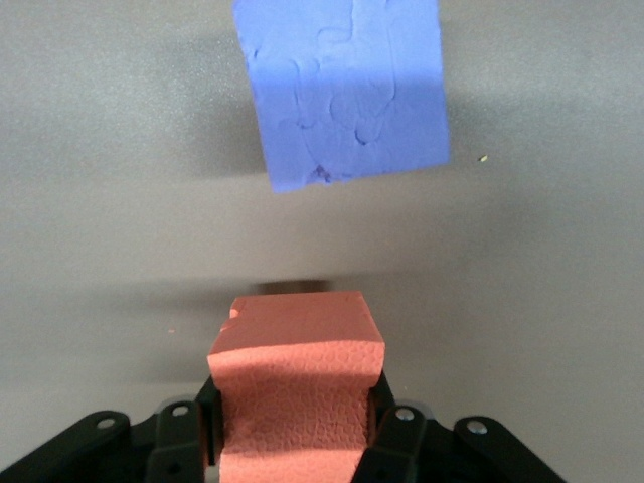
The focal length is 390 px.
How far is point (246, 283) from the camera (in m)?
0.203
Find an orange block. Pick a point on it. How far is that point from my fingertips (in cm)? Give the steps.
Where the fingertips would meet: at (300, 393), depth ≈ 16.4 cm
Orange block: at (296, 359), depth ≈ 12.7 cm
Forward = object depth - fingertip depth = 12.7 - 16.4 = -3.7 cm
Right of the fingertips ≈ 0.1 cm
Down from the fingertips ≈ -2.5 cm
Straight-line distance = √(forward² + right² + down²) = √((-3.7)² + 0.1² + (-2.5)²) = 4.5 cm
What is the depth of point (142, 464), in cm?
10.4
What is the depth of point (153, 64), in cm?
16.8
